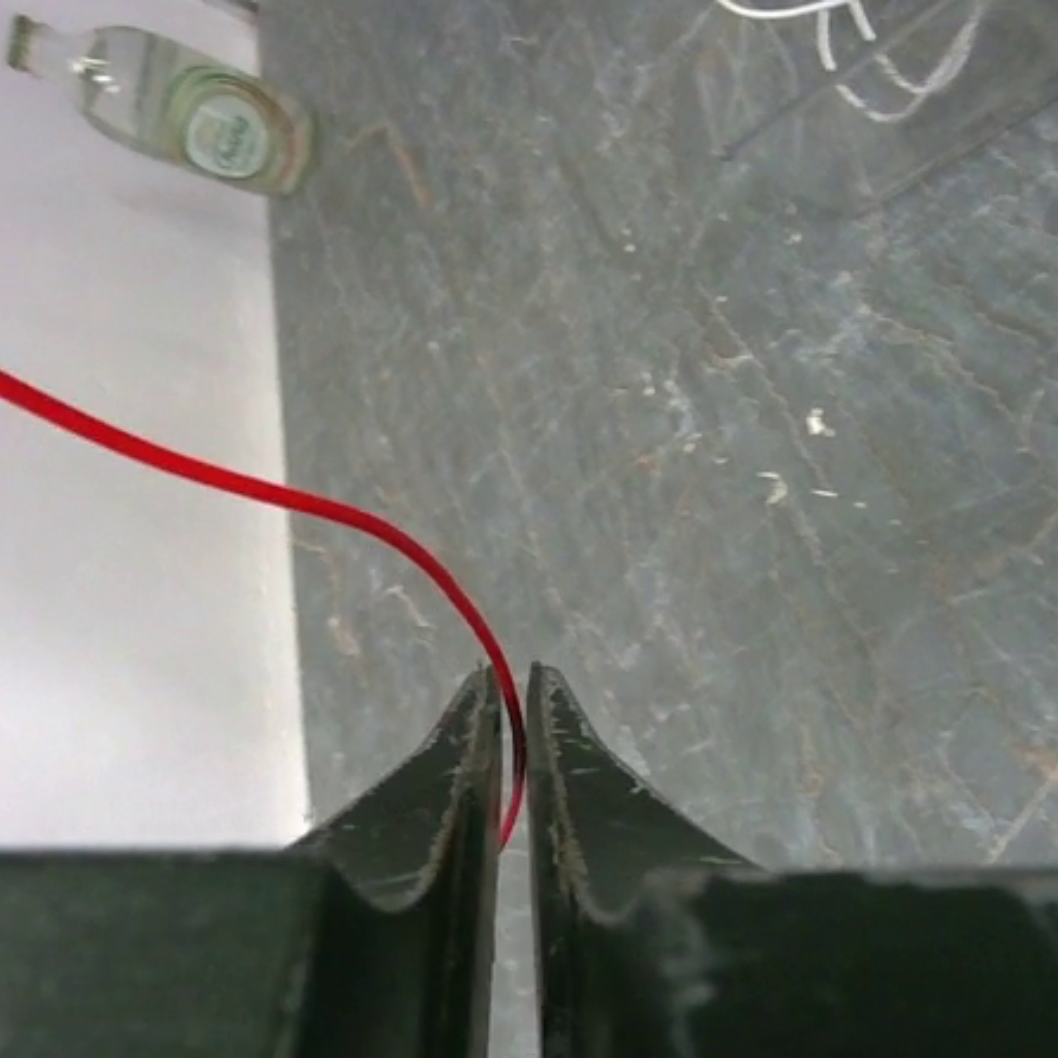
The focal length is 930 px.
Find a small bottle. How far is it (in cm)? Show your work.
Position in the image: (183, 107)
Edges: (137, 151), (179, 45)
Span in the image = √((179 - 137)² + (151 - 45)²) = 114 px
Real span ≈ 6.4 cm
Depth = focal length · real span / span in the image = 930 · 6.4 / 114 = 52.2 cm
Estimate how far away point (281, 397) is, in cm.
59.3
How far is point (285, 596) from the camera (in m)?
0.568
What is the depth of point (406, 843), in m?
0.081
